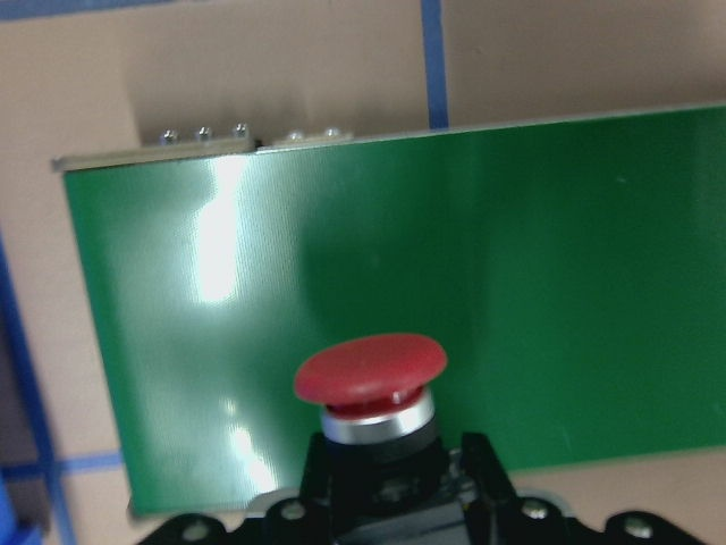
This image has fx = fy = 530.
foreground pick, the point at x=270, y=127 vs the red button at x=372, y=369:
The red button at x=372, y=369.
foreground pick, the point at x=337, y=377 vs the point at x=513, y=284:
The point at x=337, y=377.
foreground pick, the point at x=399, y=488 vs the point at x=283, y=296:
The point at x=399, y=488.
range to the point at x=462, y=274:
217 millimeters.
